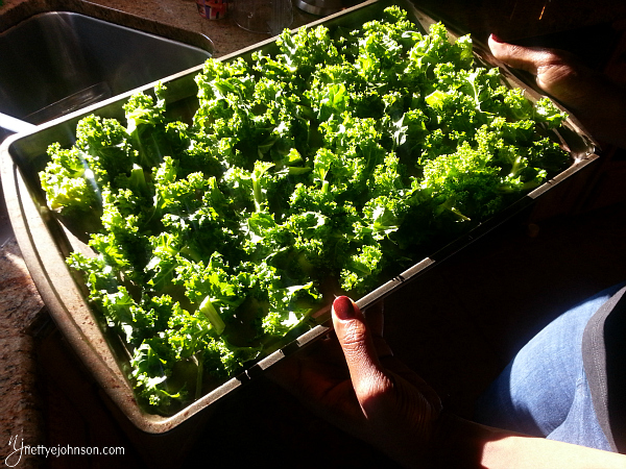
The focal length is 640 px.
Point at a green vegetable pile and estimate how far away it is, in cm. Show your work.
Location: (287, 191)
Edge pixels: (87, 282), (546, 99)
Span in the image = √((546 − 87)² + (282 − 99)²) = 494 px
Physical span ≈ 36.0 cm
Depth = focal length × physical span / span in the image = 640 × 36.0 / 494 = 46.6 cm
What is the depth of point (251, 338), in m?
0.424
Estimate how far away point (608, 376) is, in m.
0.409
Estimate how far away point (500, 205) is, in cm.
47.1
